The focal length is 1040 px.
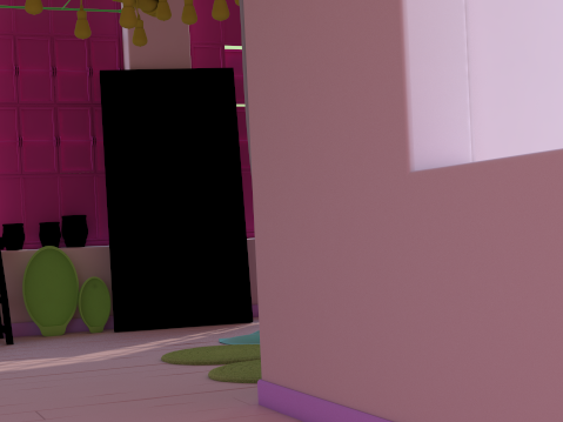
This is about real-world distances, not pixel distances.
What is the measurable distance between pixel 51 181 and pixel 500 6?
6075 millimetres

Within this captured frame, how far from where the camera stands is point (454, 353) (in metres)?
3.05

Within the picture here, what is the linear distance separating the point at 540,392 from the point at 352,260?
113 cm

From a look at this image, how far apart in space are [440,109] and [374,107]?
25 cm

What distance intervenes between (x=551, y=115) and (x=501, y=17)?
1.25 feet

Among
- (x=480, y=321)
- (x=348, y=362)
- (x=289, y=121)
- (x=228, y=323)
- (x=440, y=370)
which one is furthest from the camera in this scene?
(x=228, y=323)

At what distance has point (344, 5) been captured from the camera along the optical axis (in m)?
3.65

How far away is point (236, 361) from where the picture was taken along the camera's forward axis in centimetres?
605

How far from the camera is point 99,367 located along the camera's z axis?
619cm

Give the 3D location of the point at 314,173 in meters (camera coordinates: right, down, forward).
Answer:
(0.12, -0.14, 3.95)

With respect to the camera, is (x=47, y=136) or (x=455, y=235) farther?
(x=47, y=136)

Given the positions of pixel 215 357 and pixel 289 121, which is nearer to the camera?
pixel 289 121

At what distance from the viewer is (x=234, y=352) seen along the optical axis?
638cm

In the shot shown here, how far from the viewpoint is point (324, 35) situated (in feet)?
12.5

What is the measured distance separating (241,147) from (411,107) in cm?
636

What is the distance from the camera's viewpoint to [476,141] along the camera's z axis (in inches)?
136

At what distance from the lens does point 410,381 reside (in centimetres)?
330

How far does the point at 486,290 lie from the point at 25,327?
632cm

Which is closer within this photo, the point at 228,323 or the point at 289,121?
the point at 289,121

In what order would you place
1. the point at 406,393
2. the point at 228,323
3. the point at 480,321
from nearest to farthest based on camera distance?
the point at 480,321 < the point at 406,393 < the point at 228,323

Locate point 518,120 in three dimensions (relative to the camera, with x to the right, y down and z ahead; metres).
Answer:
(0.80, -0.31, 3.52)

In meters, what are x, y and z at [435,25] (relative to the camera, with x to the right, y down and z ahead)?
(0.49, -0.59, 3.32)

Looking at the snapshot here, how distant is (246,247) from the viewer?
883cm
